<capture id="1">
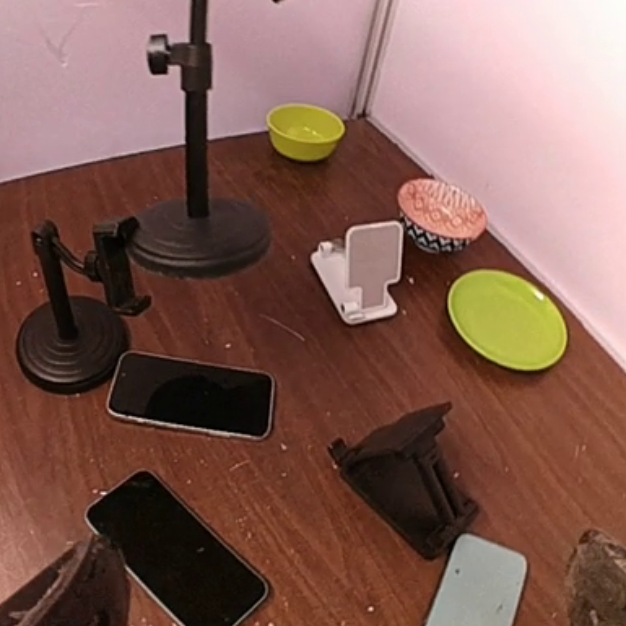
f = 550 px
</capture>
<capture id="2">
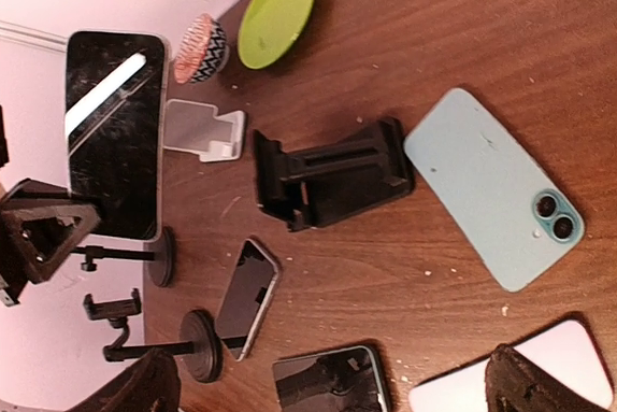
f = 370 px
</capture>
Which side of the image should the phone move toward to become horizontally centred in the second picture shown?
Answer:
Left.
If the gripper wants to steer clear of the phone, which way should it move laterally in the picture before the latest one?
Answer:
Right.
